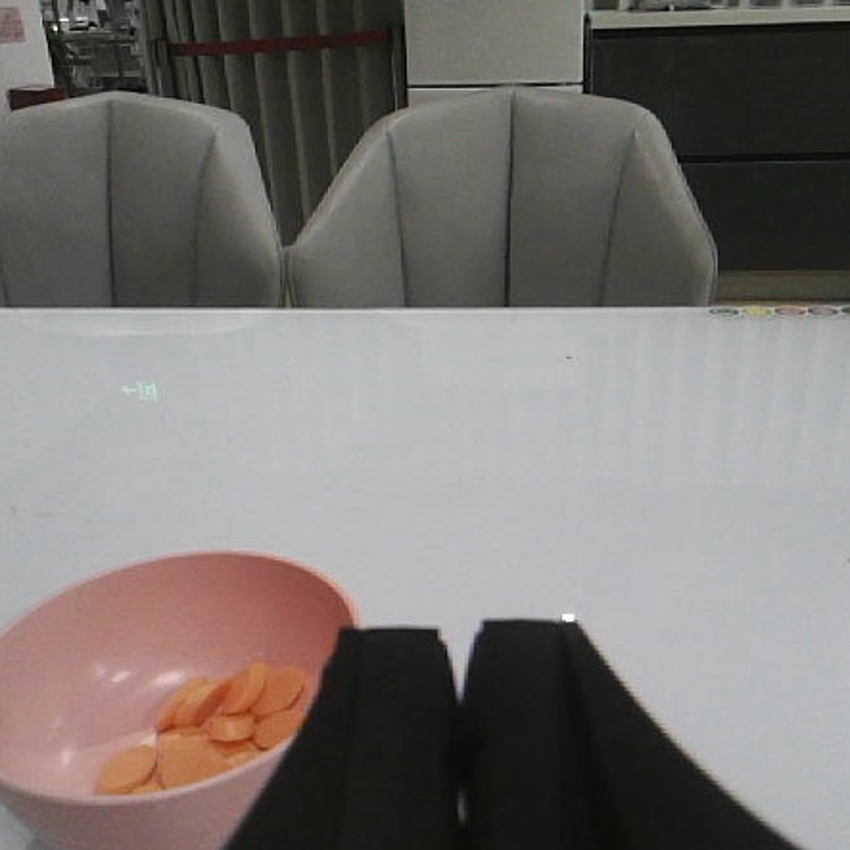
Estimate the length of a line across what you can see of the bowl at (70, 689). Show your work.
Actual size: about 12.5 cm
Edges: (54, 843), (211, 553)
Apparent size = sqrt((211 - 54)^2 + (843 - 553)^2) = 330 px
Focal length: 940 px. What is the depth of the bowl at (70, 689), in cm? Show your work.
Depth = focal length * actual size / apparent size = 940 * 12.5 / 330 = 35.6 cm
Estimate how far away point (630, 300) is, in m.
1.074
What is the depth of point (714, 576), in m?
0.469
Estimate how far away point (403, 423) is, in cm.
65.2
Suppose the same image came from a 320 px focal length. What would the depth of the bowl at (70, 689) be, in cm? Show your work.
Depth = focal length * actual size / apparent size = 320 * 12.5 / 330 = 12.1 cm
